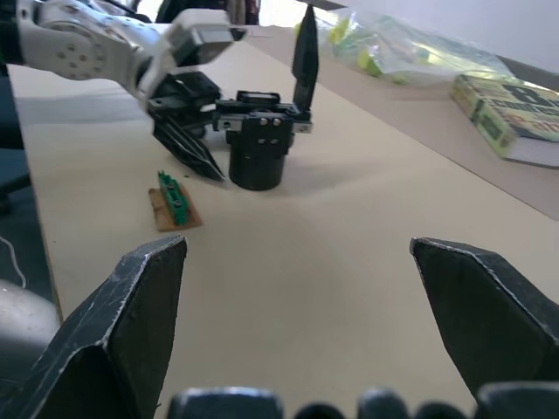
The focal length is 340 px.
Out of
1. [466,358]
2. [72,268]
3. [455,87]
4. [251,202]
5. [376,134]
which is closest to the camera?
[466,358]

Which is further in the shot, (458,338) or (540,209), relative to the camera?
(540,209)

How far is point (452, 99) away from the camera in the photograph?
1.739 feet

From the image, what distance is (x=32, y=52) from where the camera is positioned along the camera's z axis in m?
0.282

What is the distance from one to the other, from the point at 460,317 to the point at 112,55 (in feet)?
1.057

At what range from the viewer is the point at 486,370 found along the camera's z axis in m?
0.071

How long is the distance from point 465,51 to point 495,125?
0.308m

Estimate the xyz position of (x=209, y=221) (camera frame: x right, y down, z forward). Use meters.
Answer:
(-0.049, 0.009, 0.238)

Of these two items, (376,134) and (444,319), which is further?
(376,134)

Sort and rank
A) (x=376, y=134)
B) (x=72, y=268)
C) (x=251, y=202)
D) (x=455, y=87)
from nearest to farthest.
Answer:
(x=72, y=268) → (x=251, y=202) → (x=376, y=134) → (x=455, y=87)

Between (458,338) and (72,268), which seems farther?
(72,268)

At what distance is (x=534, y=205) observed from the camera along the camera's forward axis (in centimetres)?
30.7

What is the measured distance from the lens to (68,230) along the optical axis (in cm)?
22.0

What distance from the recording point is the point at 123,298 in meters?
0.064

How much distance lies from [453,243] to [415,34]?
701 millimetres

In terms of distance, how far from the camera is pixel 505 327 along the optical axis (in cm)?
6.5

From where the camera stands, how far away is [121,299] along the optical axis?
0.064m

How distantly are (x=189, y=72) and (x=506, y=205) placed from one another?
11.91 inches

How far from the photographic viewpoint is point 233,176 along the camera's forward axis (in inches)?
10.89

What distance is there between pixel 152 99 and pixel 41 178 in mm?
104

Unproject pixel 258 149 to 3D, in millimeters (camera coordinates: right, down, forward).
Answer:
(-16, -45, 261)

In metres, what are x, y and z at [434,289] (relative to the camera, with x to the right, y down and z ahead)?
(0.042, 0.022, 0.091)

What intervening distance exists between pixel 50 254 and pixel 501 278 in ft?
0.747
